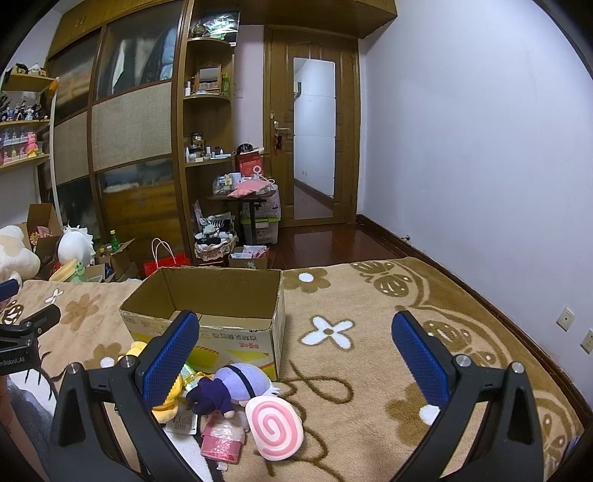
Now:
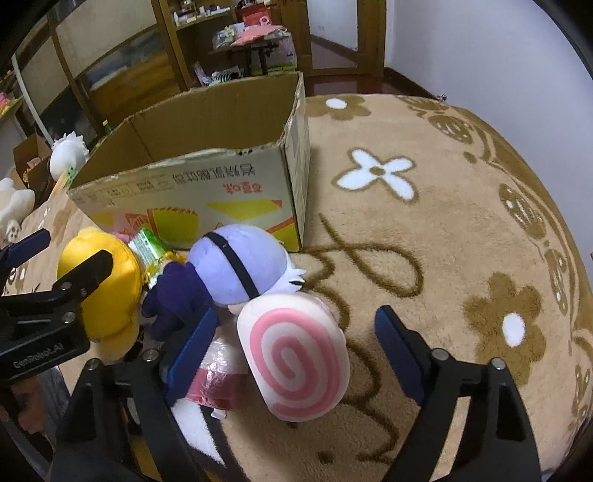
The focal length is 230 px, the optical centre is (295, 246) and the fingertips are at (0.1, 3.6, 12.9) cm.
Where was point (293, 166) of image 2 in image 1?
[275, 336]
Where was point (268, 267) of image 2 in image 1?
[261, 384]
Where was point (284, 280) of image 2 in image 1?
[269, 391]
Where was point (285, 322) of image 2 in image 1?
[270, 407]
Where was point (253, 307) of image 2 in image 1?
[254, 401]
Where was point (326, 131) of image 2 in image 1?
[297, 302]
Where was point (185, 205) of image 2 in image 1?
[213, 347]
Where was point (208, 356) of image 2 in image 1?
[220, 430]
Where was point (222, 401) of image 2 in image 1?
[228, 455]
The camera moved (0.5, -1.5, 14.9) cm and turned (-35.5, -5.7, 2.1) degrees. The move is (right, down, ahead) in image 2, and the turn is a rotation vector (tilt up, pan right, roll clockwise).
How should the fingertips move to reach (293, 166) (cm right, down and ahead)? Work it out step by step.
Same point in image 1: (275, 336)
Lens distortion: too large to triangulate
Depth by eye: about 14.1 cm
Right of the camera: about -0.2 cm
Down from the camera: about -5.1 cm
Offset = (right, down, depth) - fingertips = (-0.2, -5.1, 14.1) - (0.1, 3.6, 12.9) = (-0.3, -8.7, 1.2) cm
Between the fingers? no
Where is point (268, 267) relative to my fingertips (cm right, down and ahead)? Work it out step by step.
Same point in image 1: (261, 384)
Lens distortion: too large to triangulate
Depth by eye: about 13.8 cm
Right of the camera = (x - centre x) * depth / focal length = (268 - 295) * 13.8 / 230 = -1.6 cm
Down from the camera = (y - centre y) * depth / focal length = (267 - 246) * 13.8 / 230 = 1.3 cm
Offset = (right, down, depth) - fingertips = (-1.6, 1.3, 13.8) - (0.1, 3.6, 12.9) = (-1.7, -2.3, 0.9) cm
Between the fingers? no
